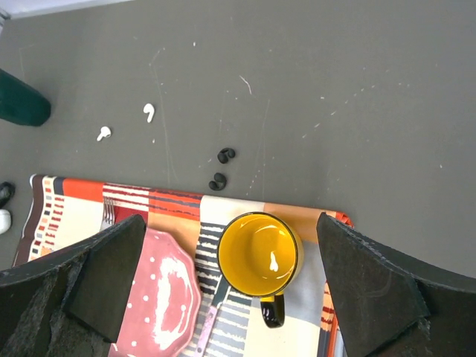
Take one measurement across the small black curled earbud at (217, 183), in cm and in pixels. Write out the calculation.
True size ~ 2.6 cm
Endpoints: (213, 190), (223, 175)
Size in pixels = sqrt((223 - 213)**2 + (190 - 175)**2) = 18 px
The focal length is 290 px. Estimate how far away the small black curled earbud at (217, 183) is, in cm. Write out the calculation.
Depth = focal length * true size / size in pixels = 290 * 2.6 / 18 = 41.9 cm
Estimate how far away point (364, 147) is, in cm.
38.0
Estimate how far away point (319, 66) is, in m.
0.427
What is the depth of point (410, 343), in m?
0.073
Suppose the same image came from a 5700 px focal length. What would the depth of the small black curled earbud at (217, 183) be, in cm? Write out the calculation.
Depth = focal length * true size / size in pixels = 5700 * 2.6 / 18 = 823.3 cm
